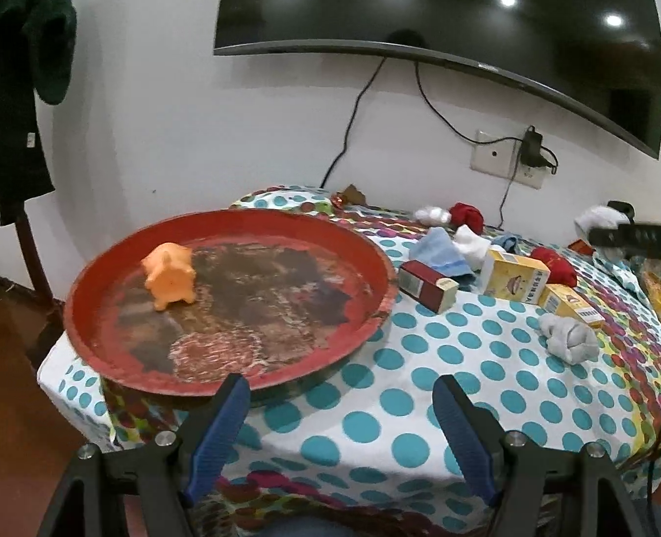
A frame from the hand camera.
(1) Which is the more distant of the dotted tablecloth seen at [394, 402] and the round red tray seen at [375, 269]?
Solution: The round red tray.
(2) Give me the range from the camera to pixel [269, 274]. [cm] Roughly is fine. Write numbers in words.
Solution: Thirty-three centimetres.
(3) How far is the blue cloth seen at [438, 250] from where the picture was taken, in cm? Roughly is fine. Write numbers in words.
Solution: Thirty-five centimetres.
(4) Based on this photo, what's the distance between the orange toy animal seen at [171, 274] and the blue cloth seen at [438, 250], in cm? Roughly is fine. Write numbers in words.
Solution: Thirty centimetres.
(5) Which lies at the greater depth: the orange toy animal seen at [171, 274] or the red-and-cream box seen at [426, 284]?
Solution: The red-and-cream box.
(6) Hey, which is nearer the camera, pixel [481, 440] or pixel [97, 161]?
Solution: Pixel [481, 440].
